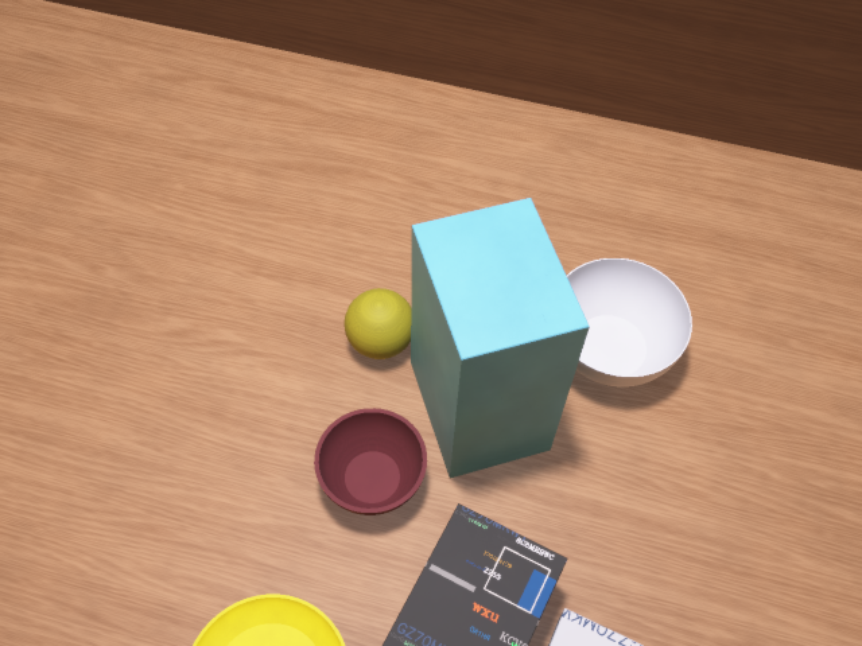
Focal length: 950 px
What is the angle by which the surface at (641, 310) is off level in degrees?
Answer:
48
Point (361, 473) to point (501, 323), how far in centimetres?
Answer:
24.2
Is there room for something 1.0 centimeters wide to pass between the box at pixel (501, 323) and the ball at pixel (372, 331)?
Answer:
nope
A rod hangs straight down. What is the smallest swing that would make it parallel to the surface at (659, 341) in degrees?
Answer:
43
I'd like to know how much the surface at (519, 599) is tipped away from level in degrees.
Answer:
0
